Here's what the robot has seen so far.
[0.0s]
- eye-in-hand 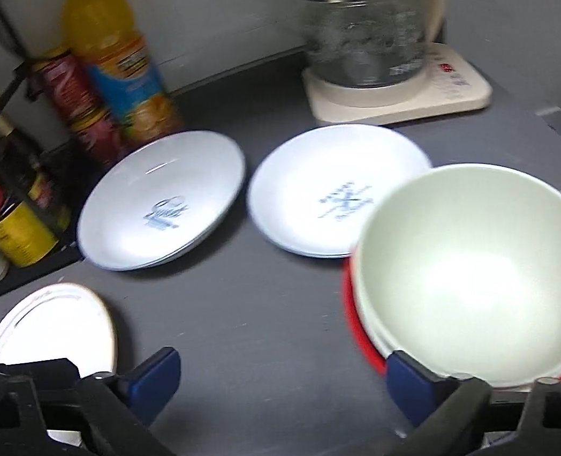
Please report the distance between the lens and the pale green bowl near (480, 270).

9.8 inches

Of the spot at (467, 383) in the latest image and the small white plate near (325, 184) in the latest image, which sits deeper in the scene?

The small white plate near (325, 184) in the latest image

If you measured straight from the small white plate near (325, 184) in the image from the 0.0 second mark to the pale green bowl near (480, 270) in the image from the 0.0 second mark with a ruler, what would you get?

7.3 inches

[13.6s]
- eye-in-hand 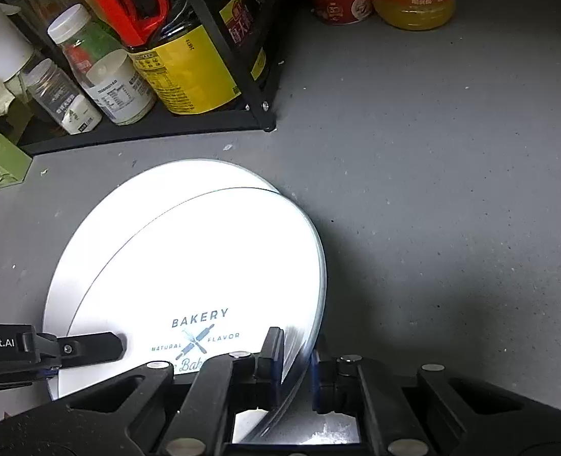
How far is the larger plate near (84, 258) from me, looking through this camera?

8.9 inches

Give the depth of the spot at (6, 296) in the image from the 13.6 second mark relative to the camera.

12.9 inches

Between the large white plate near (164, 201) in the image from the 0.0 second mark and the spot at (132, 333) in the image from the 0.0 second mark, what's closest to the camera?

The spot at (132, 333) in the image from the 0.0 second mark

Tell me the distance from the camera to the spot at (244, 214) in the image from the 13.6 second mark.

7.6 inches

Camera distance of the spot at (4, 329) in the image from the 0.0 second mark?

13.8 inches

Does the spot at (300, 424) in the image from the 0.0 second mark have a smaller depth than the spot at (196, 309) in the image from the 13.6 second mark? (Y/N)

N

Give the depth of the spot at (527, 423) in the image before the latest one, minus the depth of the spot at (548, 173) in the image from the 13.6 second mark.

-5.9 inches

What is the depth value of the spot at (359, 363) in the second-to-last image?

11.0 inches

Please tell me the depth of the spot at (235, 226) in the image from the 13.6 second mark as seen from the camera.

7.7 inches

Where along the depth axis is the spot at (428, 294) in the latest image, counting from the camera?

8.2 inches

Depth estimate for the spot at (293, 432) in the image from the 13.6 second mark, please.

7.7 inches

